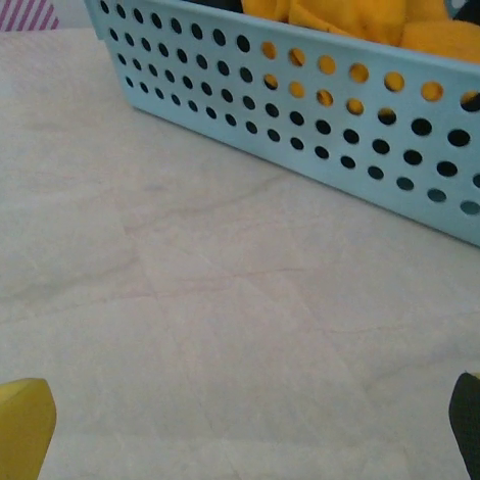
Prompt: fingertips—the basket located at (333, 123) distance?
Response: 14.2 cm

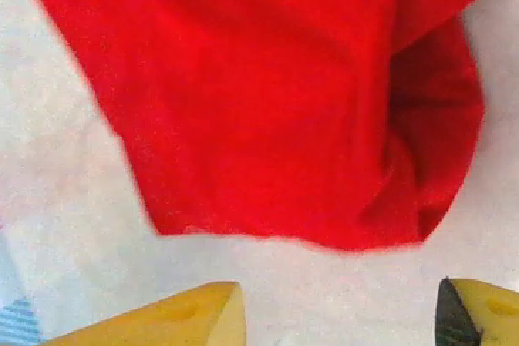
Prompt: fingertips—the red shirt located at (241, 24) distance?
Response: 11.1 cm

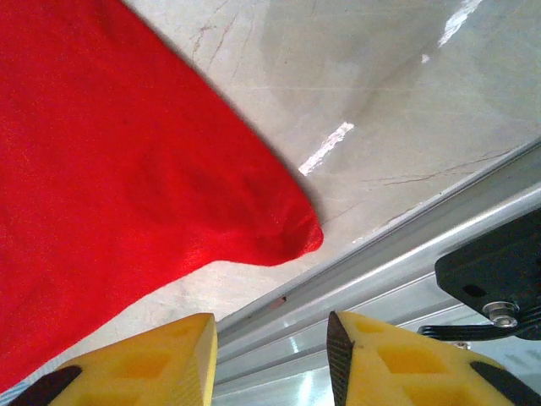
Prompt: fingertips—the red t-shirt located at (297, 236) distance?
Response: 6.3 cm

